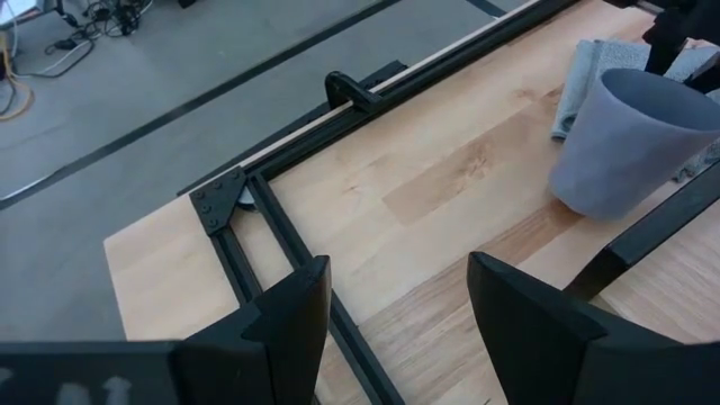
Between the spot at pixel [497, 87] and the spot at pixel [602, 141], the more distant from the lens is the spot at pixel [497, 87].
Judging by eye, the grey-blue mug near [619, 142] is 9.8 inches from the camera.
The spot at pixel [689, 104] lies at roughly 10.1 inches from the camera.
